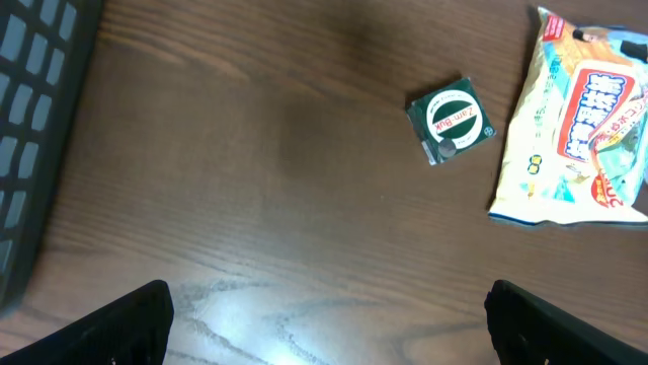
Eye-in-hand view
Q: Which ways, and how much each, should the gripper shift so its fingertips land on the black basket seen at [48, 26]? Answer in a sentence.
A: Move the gripper 19.5 cm left, 7.0 cm up and 18.2 cm forward.
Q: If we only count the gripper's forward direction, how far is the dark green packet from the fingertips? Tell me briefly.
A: Around 22.9 cm to go.
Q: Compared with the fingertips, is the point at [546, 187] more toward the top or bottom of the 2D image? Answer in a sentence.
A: The point at [546, 187] is nearer the top of the 2D image than the fingertips.
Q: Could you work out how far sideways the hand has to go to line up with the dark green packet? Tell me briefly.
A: About 11.1 cm right, I think.
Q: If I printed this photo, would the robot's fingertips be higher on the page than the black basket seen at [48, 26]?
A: No.
